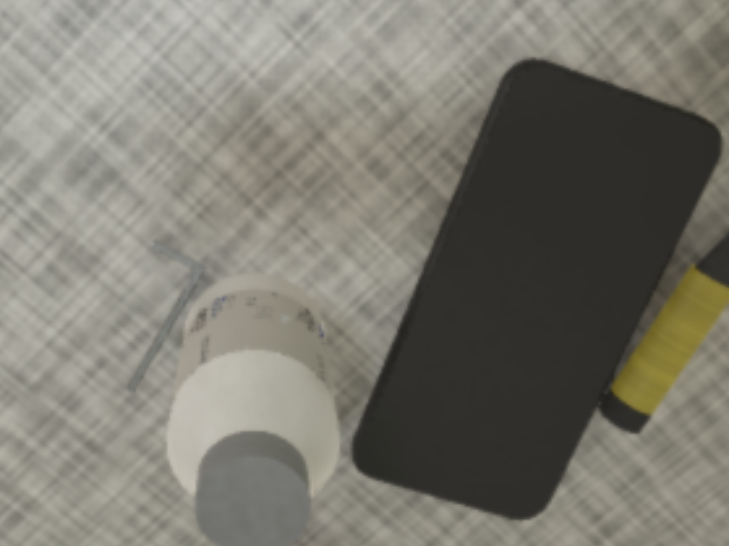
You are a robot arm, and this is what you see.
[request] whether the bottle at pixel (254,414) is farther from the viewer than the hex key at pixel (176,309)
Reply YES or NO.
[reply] NO
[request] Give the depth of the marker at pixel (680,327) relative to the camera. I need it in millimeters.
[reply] 368 mm
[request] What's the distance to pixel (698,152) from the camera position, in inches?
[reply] 14.0 in
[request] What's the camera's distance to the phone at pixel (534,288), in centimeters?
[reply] 36.7 cm
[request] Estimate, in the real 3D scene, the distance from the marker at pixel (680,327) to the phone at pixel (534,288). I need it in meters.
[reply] 0.050 m
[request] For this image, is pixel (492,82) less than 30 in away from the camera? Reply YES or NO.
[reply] YES
